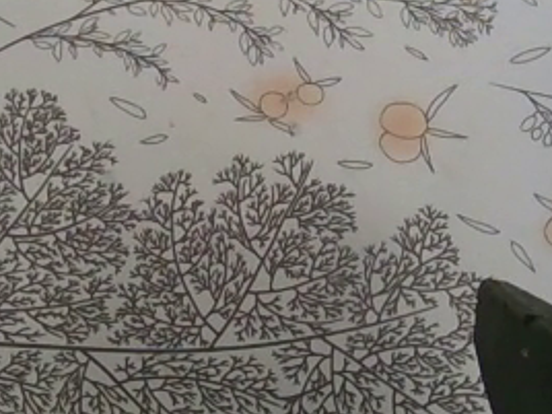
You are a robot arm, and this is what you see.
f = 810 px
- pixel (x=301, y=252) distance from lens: 0.179 m
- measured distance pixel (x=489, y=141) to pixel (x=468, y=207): 0.017 m
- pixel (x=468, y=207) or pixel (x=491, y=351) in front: pixel (x=491, y=351)
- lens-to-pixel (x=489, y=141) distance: 0.192 m
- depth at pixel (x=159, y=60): 0.186 m
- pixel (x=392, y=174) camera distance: 0.187 m
